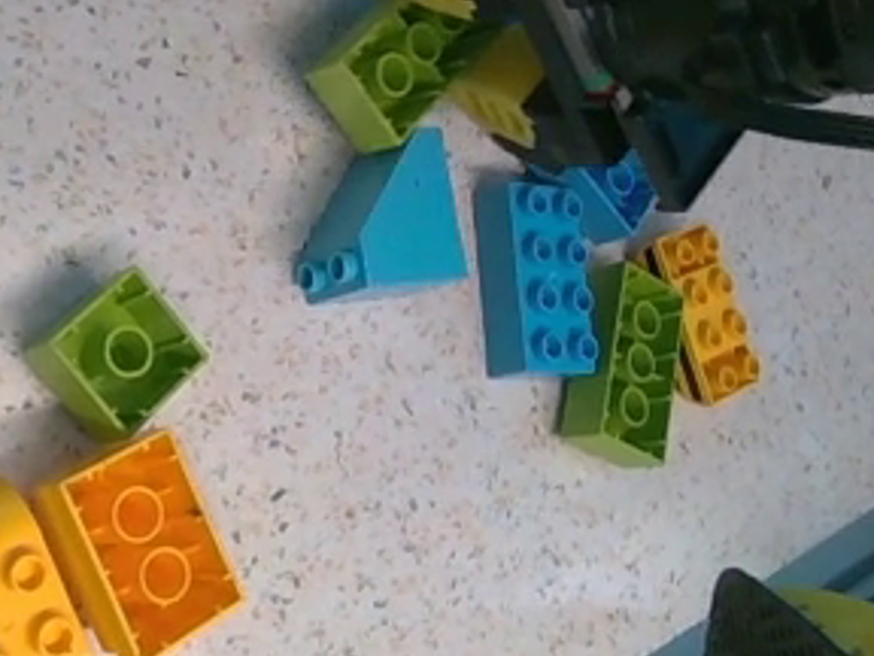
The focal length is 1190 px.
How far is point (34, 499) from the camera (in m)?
0.282
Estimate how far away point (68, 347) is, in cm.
30.1
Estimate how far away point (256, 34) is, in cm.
37.2
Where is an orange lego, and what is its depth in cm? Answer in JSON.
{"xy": [153, 539], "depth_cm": 28.6}
